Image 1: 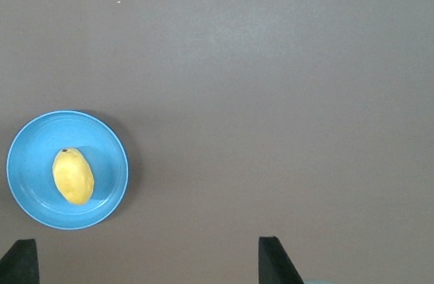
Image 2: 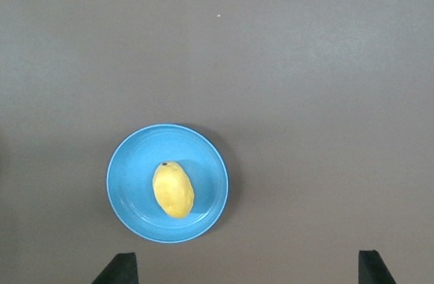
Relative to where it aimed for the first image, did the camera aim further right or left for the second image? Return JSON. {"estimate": "left"}
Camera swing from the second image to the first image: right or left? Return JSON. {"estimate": "right"}
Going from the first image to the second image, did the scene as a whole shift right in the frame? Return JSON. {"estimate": "yes"}
